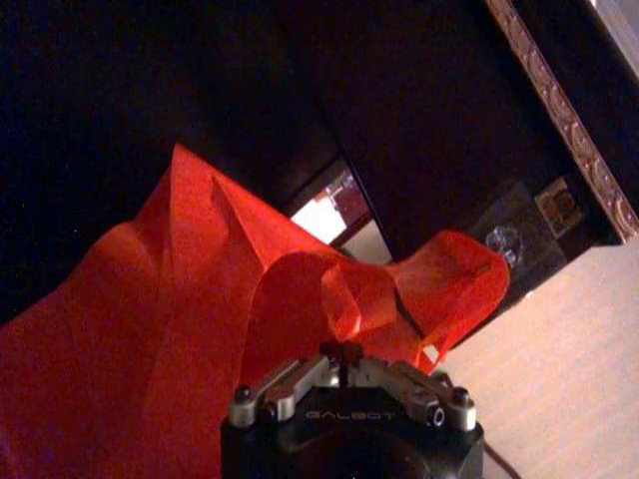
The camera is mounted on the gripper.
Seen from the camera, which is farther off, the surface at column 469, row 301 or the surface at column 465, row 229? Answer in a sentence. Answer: From the camera's viewpoint, the farther of the surface at column 469, row 301 and the surface at column 465, row 229 is the surface at column 465, row 229.
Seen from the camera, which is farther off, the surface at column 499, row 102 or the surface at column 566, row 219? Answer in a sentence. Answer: From the camera's viewpoint, the farther of the surface at column 499, row 102 and the surface at column 566, row 219 is the surface at column 499, row 102.
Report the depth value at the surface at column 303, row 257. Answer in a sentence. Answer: The depth of the surface at column 303, row 257 is 8.9 in.
